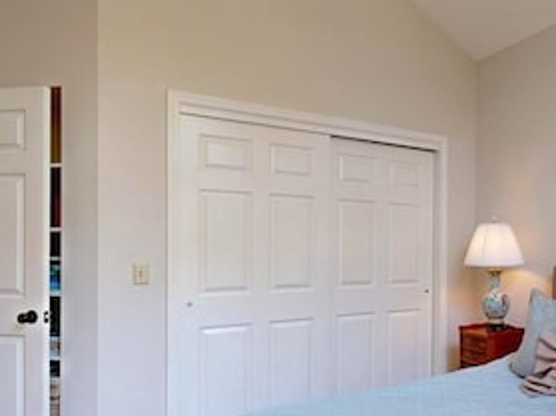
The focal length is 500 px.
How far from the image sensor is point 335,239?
135 inches

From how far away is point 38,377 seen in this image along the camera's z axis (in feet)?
9.30

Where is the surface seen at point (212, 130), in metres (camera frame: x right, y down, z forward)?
(-0.33, -0.44, 3.16)

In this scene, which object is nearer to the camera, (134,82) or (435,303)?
(134,82)

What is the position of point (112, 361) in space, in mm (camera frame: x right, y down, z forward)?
(-797, 804, 2845)

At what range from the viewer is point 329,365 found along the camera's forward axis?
11.0 feet

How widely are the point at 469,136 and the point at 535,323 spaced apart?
2.06m

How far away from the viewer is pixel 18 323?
2886 millimetres

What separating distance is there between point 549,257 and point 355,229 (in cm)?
134

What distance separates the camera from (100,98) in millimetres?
2924

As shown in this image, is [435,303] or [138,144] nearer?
[138,144]

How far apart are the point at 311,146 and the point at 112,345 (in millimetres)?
1623

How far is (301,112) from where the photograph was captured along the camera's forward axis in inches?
131

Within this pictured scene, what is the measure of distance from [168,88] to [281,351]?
1675 mm

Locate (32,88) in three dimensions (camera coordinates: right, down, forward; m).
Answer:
(-1.13, -0.57, 2.96)

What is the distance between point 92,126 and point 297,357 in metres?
1.75

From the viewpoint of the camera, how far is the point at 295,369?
10.7ft

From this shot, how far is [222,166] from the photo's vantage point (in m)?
3.18

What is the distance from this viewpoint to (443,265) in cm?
365

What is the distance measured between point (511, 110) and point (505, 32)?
1.78ft

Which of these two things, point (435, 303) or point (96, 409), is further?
point (435, 303)
